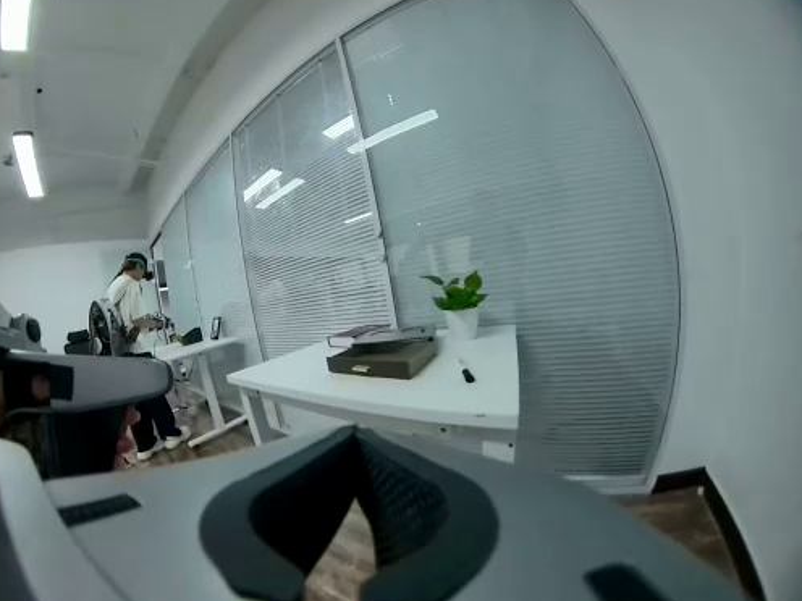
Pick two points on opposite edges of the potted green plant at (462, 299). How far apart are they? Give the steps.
Physical size ≈ 12.2 cm
Opposite edges: (443, 309), (480, 292)
Size in the image = sqrt((480 - 443)^2 + (309 - 292)^2) = 41 px
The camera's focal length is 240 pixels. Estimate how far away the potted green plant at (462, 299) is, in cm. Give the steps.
Distance from the camera = focal length * physical size / size in the image = 240 * 12.2 / 41 = 71.4 cm
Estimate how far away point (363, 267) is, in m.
1.079
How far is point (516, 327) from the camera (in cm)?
78.0
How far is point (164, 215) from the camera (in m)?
2.376
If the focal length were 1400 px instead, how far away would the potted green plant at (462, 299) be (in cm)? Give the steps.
Distance from the camera = focal length * physical size / size in the image = 1400 * 12.2 / 41 = 416.6 cm
